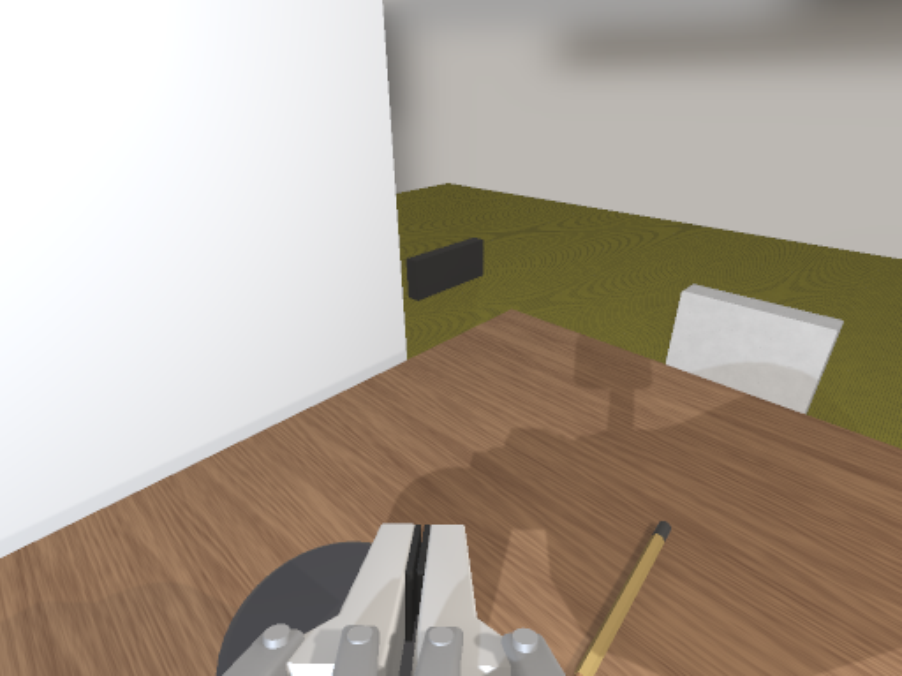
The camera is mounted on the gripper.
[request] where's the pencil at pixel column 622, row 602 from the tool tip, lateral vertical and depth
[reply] 10.4 centimetres to the right; 9.4 centimetres down; 13.2 centimetres forward.
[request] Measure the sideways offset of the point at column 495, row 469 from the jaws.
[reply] 4.0 centimetres to the right.
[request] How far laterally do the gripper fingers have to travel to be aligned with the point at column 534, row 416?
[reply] 8.0 centimetres to the right.
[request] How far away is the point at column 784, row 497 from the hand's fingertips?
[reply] 33.3 centimetres.
